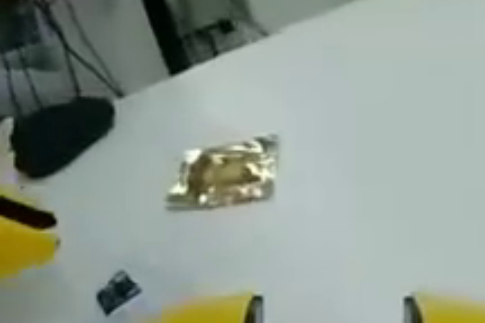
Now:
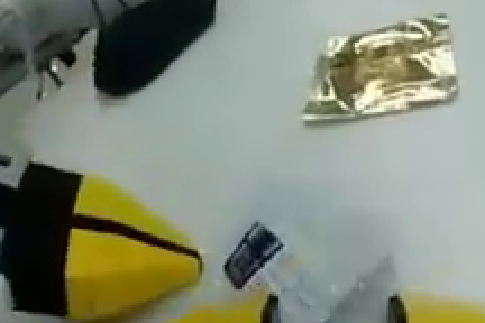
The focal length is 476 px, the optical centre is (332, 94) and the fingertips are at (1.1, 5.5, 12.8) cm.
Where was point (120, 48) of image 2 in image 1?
[33, 139]
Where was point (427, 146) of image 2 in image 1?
[245, 229]
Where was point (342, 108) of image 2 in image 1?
[191, 200]
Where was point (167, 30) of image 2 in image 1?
[74, 130]
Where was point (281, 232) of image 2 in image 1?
[140, 281]
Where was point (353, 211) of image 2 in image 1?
[193, 274]
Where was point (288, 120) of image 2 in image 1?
[154, 205]
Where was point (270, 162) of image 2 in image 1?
[137, 236]
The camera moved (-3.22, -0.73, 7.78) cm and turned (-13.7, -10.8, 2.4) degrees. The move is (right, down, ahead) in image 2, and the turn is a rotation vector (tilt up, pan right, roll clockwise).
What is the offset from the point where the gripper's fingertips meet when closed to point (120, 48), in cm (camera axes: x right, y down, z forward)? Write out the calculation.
In image 1: (33, 139)
Lens distortion: too large to triangulate
Depth by eye ≈ 28.8 cm
Right of the camera ≈ -13.8 cm
Down from the camera ≈ -3.0 cm
Offset = (right, down, depth) - fingertips = (-13.8, -3.0, 28.8) - (1.1, 5.5, 12.8) = (-14.9, -8.5, 16.0) cm
Would closing now pinch that exact spot? no
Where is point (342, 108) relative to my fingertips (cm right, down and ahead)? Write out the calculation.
In image 1: (191, 200)
Lens distortion: too large to triangulate
Depth by eye ≈ 20.0 cm
Right of the camera = (x - centre x) * depth / focal length = (342 - 332) * 20.0 / 476 = 0.4 cm
Down from the camera = (y - centre y) * depth / focal length = (108 - 94) * 20.0 / 476 = 0.6 cm
Offset = (right, down, depth) - fingertips = (0.4, 0.6, 20.0) - (1.1, 5.5, 12.8) = (-0.7, -4.9, 7.2) cm
Would closing now pinch that exact spot? no
